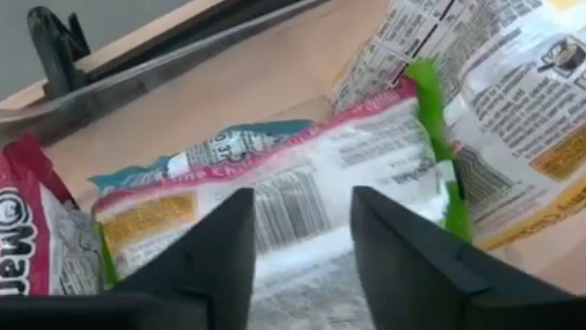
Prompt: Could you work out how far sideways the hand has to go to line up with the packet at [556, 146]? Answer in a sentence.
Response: The left/right displacement of the packet at [556, 146] relative to the tool tip is 77mm to the right.

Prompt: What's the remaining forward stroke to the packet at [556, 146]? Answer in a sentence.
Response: The fingertips would come level with the packet at [556, 146] after a forward move of 26mm.

